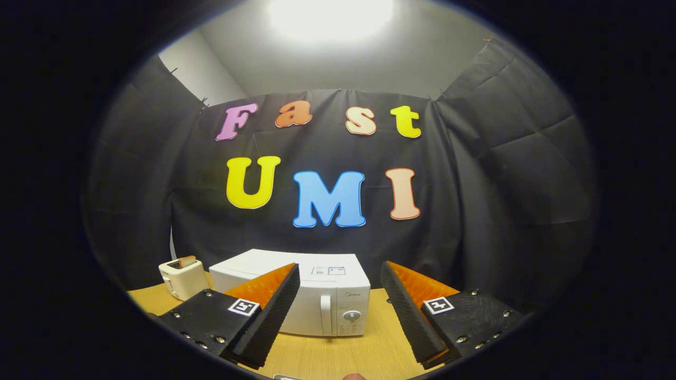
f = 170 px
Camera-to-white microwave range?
~0.300m

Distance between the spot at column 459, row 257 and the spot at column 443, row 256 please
~0.088m

